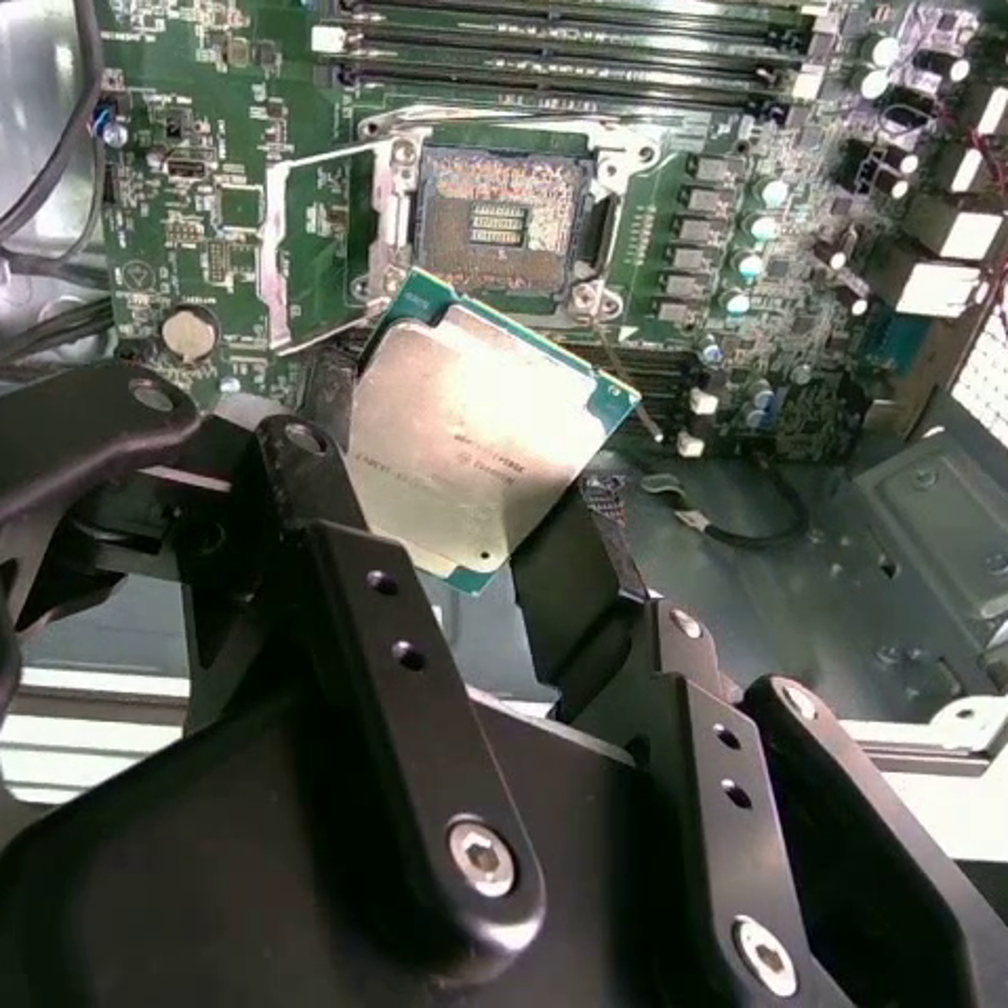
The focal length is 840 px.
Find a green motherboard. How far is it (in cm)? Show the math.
Pixel: (676, 186)
Edges: (106, 228), (916, 228)
Apparent size = 916 - 106 = 810 px
True size ≈ 28.9 cm
Distance = focal length * true size / apparent size = 840 * 28.9 / 810 = 30.0 cm
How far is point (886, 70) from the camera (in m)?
0.265
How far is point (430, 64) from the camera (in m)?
0.267
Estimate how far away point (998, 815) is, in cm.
24.9
